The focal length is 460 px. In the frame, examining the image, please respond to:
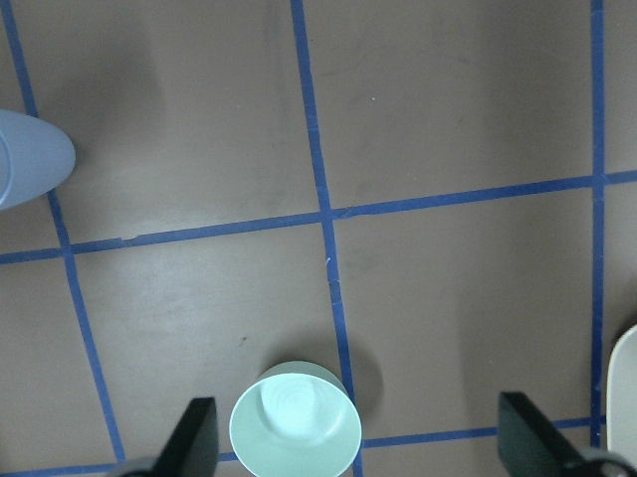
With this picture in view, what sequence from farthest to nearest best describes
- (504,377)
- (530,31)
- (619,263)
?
(504,377) > (619,263) > (530,31)

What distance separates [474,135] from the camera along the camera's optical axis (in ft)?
1.284

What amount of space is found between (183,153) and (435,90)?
0.726 ft

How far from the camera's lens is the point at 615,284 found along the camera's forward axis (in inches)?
16.42

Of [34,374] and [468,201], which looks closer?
[468,201]

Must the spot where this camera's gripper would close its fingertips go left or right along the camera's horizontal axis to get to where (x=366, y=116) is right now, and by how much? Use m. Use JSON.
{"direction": "right", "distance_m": 0.027}

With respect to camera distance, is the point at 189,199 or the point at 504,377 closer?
the point at 189,199

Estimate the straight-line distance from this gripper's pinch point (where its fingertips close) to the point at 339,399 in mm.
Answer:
303

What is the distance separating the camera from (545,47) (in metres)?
0.372

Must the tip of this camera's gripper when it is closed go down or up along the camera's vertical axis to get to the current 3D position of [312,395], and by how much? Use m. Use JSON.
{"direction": "down", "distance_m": 0.096}

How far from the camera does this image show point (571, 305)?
423 mm

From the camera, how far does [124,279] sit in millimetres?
435

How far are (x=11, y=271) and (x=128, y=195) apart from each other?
5.61 inches

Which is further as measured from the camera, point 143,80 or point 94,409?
point 94,409

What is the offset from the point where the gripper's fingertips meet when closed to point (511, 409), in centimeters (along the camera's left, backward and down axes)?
(-4.4, 2.5, -0.8)

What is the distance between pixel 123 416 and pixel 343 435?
0.224m

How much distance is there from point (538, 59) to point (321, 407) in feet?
1.208

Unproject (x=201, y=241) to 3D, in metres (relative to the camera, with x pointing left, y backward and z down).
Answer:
(0.109, -0.423, 0.003)

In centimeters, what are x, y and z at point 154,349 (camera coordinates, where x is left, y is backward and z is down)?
(16.1, -45.1, 10.8)

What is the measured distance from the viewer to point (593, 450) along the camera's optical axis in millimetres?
456

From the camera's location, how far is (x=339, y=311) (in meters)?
0.434

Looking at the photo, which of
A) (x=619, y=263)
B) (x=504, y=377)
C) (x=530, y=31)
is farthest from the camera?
(x=504, y=377)

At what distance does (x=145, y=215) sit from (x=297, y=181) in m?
0.141

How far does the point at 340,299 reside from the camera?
0.431 m

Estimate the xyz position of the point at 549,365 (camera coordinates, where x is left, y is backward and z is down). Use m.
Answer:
(-0.217, -0.438, 0.120)

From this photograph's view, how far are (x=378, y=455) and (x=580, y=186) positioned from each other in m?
0.321

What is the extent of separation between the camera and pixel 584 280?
41.7 centimetres
